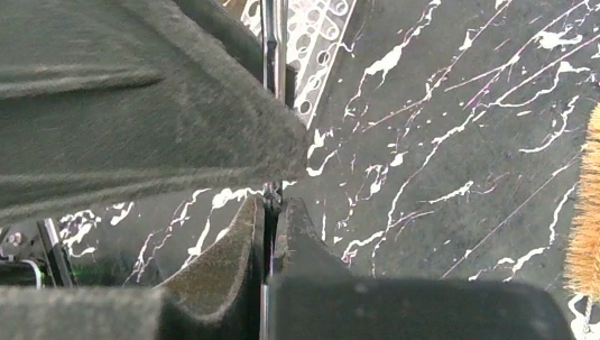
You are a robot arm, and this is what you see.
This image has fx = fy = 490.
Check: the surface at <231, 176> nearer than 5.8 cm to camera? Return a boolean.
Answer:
False
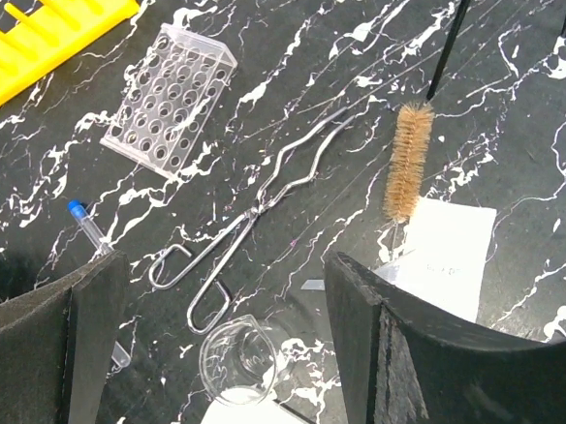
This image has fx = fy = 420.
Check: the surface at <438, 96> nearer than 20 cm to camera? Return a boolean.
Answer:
False
